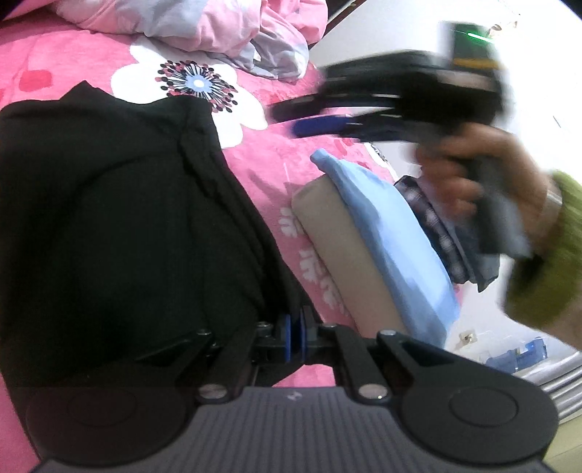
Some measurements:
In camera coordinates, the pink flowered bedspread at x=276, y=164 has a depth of 284 millimetres.
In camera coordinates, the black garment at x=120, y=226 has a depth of 135 millimetres.
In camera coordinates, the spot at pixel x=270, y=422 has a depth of 50 millimetres.
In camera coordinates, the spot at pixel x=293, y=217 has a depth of 262 millimetres.
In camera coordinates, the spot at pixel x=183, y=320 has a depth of 144 millimetres.
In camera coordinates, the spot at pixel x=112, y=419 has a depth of 42 millimetres.
